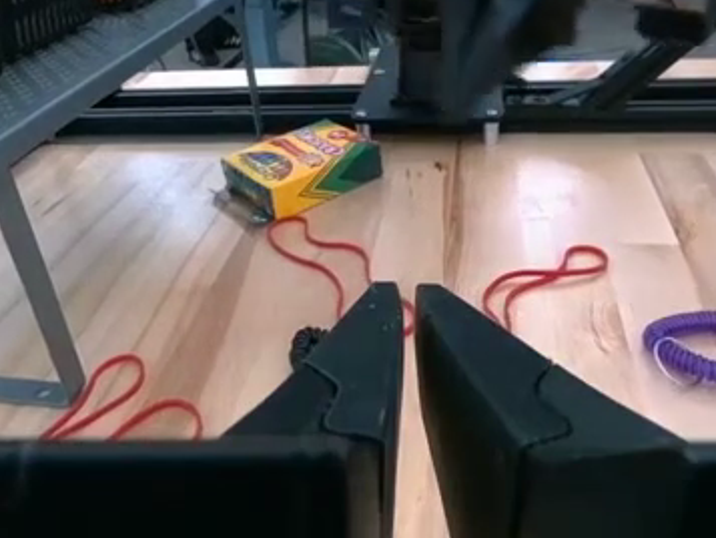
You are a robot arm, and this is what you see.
The length of the yellow-and-green crayon box at (x=311, y=165) is what? Tell me briefly.
Answer: Around 11.1 centimeters long.
Need depth of the yellow-and-green crayon box at (x=311, y=165) from the camera. Answer in a sentence.
Answer: It's roughly 46.4 centimeters from the lens.
